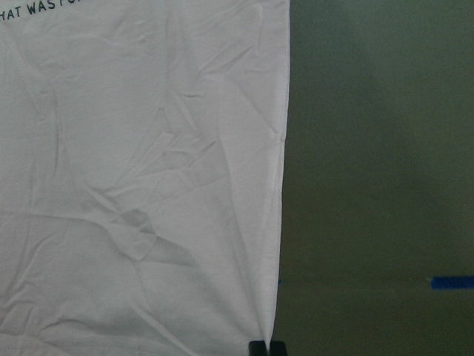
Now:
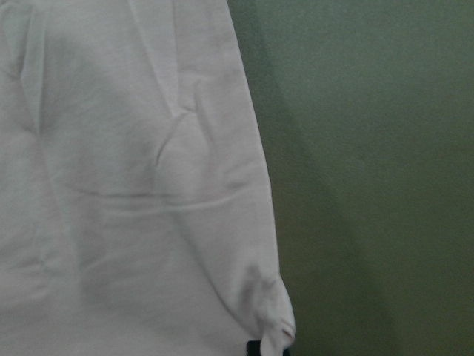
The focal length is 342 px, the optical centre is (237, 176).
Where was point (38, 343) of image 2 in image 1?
[126, 51]
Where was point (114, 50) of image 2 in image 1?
out of view
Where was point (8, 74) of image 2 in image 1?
out of view
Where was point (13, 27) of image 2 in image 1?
out of view
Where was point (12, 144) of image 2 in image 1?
out of view
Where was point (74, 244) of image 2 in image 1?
out of view
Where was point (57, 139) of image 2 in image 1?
out of view
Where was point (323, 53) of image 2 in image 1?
out of view
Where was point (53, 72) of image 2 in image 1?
out of view
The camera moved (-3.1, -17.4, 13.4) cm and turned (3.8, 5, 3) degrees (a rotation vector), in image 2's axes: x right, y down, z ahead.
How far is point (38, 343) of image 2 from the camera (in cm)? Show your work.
Same point in image 1: (126, 51)
Lens distortion: small
Corrected for the turn = (126, 51) rotated by (-3.8, -5, -3) degrees = (89, 79)
Shift in y = 79 - 343 = -264 px
Pixels from centre = 79 - 176 = -97 px
Depth = (focal length * move down - pixels from centre * move ahead) / shift = (342 * (-17.4) - (-97) * 13.4) / (-264) = (-5950.8 - (-1299.8)) / (-264) = -4651 / (-264) = 17.6 cm
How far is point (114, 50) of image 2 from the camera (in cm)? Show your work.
Same point in image 1: out of view, so can't triangulate
Depth: about 17.1 cm
